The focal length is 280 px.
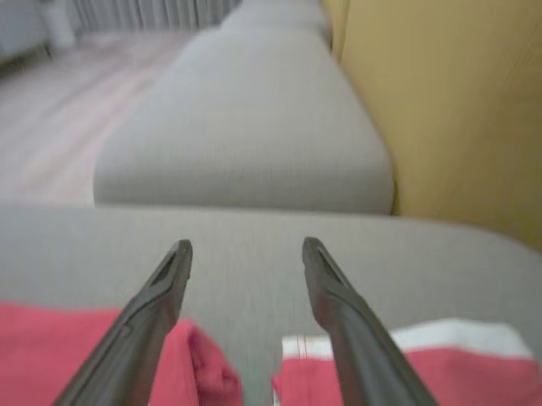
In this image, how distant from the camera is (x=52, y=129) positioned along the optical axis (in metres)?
1.307

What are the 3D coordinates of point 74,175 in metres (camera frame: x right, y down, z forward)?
(-0.766, -0.112, 1.024)

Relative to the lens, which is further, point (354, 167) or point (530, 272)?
point (354, 167)

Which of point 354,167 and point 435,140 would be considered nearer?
point 435,140

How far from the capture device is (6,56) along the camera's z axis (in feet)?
6.198

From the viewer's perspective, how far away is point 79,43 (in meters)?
2.673

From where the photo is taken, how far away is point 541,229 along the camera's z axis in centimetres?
41.5

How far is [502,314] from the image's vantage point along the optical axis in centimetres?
25.4

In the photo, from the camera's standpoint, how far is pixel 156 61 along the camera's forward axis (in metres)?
2.140

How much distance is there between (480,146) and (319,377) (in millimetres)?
352

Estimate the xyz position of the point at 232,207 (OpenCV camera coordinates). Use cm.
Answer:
(-6.7, 0.8, 47.6)

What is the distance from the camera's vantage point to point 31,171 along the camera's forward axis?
3.406 ft

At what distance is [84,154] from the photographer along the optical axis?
3.714 ft

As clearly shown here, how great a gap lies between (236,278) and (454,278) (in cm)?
21.4

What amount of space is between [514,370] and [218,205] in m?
0.400

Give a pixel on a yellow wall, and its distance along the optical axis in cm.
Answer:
[475, 113], 36.6 cm

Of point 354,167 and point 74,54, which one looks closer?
point 354,167

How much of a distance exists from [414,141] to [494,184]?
0.139m
